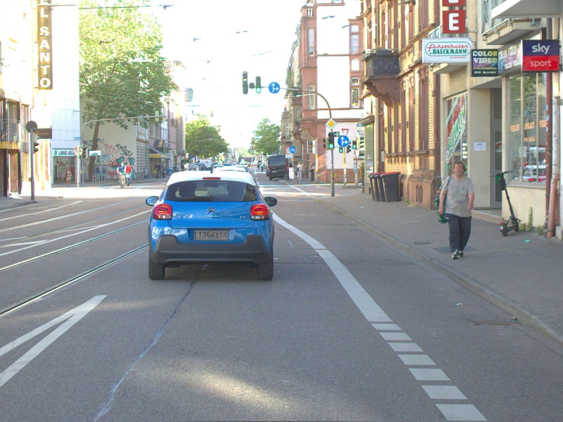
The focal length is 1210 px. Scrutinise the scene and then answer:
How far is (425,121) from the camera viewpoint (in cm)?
3952

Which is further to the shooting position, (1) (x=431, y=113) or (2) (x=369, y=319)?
(1) (x=431, y=113)

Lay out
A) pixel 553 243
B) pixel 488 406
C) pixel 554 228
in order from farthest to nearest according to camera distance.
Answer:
pixel 554 228, pixel 553 243, pixel 488 406

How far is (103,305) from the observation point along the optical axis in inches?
518

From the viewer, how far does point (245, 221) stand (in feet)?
50.8

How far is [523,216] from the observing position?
23.5 m

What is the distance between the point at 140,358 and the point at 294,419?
2400 mm

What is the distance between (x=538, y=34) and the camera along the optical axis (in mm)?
22970

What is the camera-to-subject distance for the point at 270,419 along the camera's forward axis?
7.45 metres

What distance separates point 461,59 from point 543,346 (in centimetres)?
1893

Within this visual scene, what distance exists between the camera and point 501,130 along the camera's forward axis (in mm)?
30290

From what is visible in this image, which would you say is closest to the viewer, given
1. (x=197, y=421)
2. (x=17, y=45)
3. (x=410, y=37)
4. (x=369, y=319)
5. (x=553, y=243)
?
(x=197, y=421)

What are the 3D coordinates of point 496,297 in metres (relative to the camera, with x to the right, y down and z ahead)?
(2.60, 1.04, 14.58)

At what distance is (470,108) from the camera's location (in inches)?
1259

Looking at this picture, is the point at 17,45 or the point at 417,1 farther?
the point at 17,45

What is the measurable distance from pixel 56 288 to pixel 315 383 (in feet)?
22.8

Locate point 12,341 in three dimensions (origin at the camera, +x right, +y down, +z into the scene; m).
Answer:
(-2.33, 1.13, 10.42)

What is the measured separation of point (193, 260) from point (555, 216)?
363 inches

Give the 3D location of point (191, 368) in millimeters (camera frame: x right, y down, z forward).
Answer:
(-693, 1200, 9260)

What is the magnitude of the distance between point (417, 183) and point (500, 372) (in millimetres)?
33040

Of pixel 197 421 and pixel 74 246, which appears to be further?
pixel 74 246

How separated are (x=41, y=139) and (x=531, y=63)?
47.4 m

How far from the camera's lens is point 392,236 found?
26447 millimetres
